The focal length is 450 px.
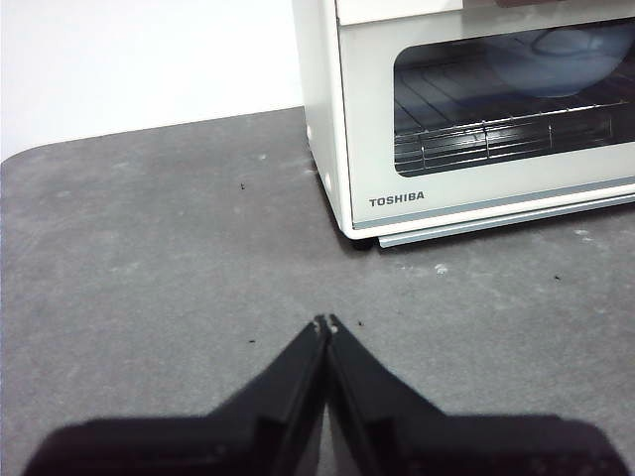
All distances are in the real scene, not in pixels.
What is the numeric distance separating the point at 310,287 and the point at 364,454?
27.0 centimetres

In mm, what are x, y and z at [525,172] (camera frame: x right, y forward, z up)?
(150, 338, 50)

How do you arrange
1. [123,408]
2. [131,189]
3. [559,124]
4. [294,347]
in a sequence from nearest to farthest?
[294,347] → [123,408] → [559,124] → [131,189]

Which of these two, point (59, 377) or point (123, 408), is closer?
point (123, 408)

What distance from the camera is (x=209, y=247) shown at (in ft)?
1.325

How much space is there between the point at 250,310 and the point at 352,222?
0.099 m

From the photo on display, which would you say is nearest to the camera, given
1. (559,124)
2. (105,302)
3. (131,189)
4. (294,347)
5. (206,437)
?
(206,437)

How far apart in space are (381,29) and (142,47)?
1.674 ft

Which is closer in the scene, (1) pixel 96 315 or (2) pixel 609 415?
(2) pixel 609 415

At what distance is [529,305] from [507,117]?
130 millimetres

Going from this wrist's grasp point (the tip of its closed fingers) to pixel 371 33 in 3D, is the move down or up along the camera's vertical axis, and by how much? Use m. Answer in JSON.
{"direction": "up", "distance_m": 0.151}

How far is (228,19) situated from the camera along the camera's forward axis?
0.655 meters

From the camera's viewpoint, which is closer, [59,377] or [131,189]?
[59,377]

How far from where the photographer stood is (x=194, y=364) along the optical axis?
0.288 meters

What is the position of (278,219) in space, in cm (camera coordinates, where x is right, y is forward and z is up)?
(-4.5, 43.4, 1.8)

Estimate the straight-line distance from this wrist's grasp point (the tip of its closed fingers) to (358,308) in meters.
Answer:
0.195

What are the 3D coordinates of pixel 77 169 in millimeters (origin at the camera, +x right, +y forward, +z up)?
(-326, 599, 92)

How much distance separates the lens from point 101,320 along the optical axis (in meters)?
0.332

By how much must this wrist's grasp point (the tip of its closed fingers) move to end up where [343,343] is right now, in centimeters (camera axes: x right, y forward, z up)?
(0.4, -1.5, 0.4)

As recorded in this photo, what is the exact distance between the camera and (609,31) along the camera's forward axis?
29.2 centimetres

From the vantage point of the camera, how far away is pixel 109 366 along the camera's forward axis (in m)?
0.293

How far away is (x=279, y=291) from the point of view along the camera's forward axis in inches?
13.44

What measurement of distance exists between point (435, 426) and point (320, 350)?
53mm

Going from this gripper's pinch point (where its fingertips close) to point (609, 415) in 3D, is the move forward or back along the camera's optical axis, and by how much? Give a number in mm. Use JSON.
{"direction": "forward", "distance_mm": 107}

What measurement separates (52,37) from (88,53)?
4.9 centimetres

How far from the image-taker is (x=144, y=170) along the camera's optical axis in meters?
0.576

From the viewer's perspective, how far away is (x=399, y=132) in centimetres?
30.5
